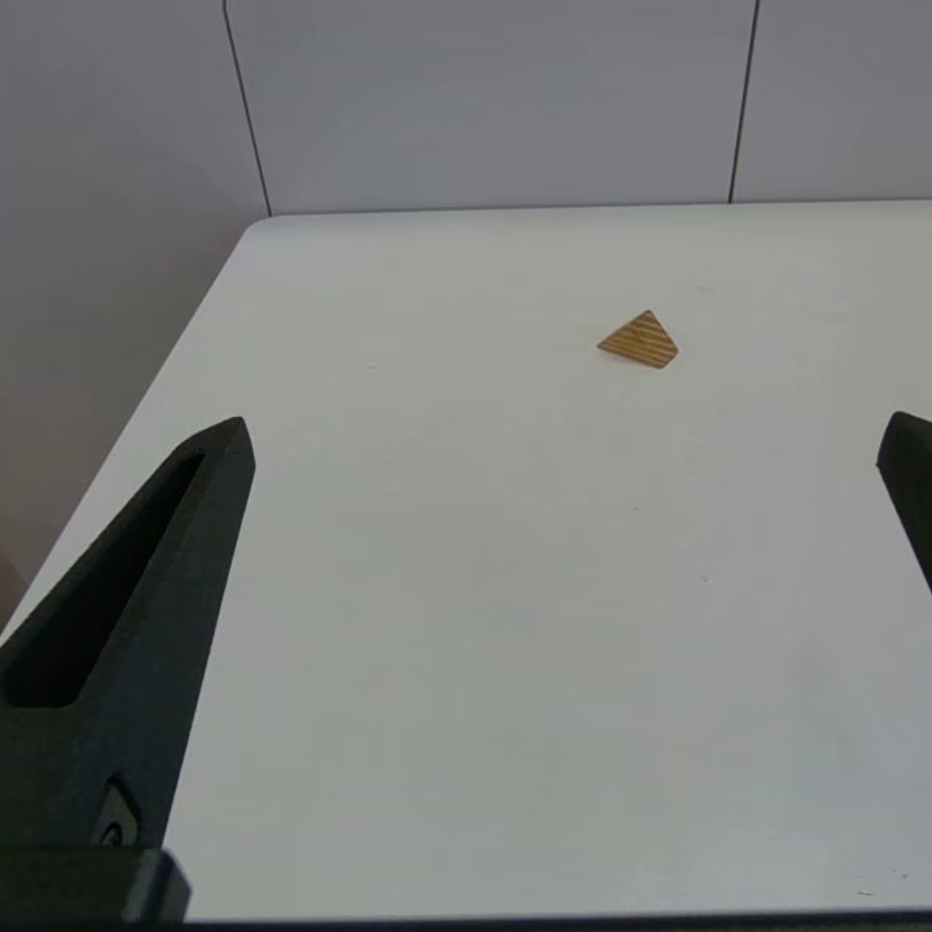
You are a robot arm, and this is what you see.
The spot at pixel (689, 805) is 0 millimetres above the table.
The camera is 292 millimetres above the table.
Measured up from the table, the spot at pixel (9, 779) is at 233 millimetres.
